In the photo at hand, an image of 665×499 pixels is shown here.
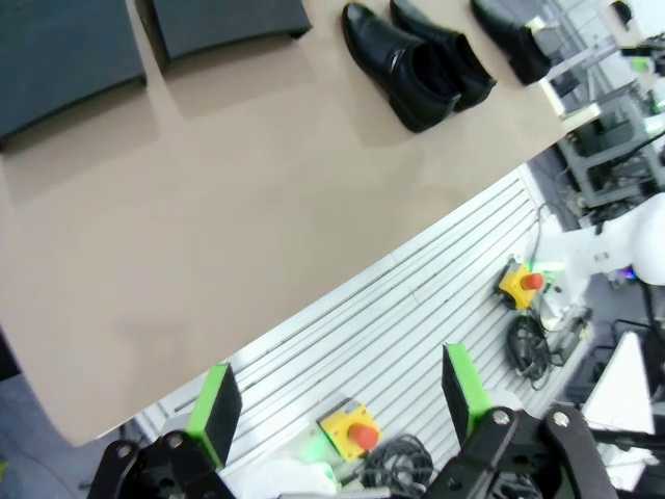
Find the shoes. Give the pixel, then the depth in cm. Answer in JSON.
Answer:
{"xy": [400, 62], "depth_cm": 52.3}

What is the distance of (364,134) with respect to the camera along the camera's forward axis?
0.560m

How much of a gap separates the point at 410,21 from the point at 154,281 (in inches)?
24.14

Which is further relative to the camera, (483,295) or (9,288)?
(483,295)

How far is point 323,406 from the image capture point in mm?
611

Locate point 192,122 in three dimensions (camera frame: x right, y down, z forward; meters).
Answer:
(-0.186, -0.176, 0.456)

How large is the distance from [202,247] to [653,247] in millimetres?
790

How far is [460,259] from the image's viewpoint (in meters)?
0.775

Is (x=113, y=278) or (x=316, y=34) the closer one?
(x=113, y=278)

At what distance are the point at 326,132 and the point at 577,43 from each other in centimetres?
378.4

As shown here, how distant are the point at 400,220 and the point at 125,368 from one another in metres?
0.429

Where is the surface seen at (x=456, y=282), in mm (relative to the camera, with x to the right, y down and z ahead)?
(257, 56, 763)

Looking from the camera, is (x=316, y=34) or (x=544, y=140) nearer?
(x=316, y=34)

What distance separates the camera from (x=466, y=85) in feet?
1.925

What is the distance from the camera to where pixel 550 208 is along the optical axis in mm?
942

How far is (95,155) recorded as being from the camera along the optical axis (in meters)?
0.398

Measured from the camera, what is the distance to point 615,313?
2336mm

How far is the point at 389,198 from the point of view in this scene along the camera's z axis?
0.560 m
